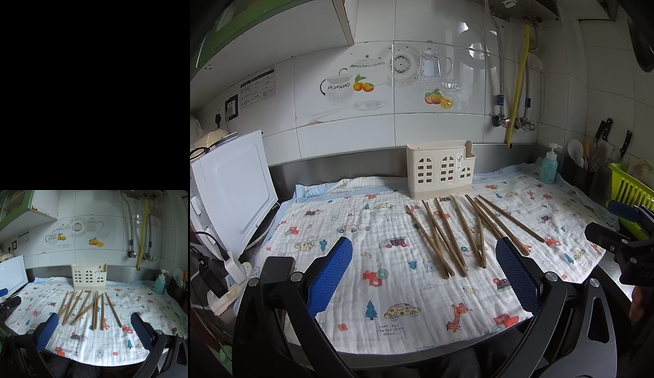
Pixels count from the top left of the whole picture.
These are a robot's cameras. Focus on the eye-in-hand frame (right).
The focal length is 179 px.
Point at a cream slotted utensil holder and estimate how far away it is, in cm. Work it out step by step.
Pixel: (440, 174)
Endpoints: (439, 141), (443, 195)
Size in the image = √((443 − 439)² + (195 − 141)²) = 54 px
Physical size ≈ 15.1 cm
Distance = focal length × physical size ÷ size in the image = 179 × 15.1 ÷ 54 = 50.1 cm
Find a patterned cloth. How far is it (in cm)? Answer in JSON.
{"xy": [393, 291], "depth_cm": 23.9}
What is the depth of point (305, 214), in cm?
40.4
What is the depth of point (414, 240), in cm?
34.5
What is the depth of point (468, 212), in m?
0.429
